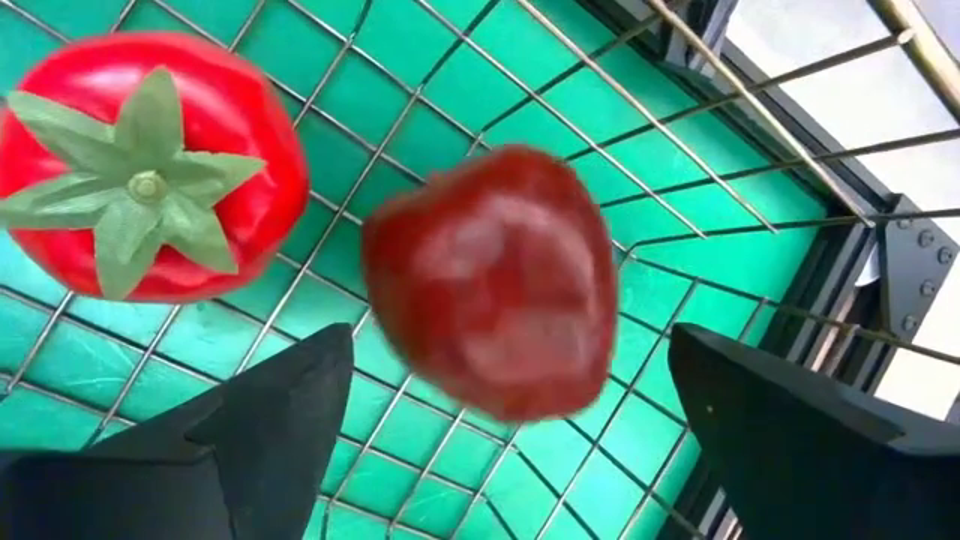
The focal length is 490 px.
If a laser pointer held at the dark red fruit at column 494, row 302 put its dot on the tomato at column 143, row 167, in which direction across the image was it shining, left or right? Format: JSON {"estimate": "left"}
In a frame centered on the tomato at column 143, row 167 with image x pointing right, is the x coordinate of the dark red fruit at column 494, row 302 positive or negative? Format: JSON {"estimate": "positive"}
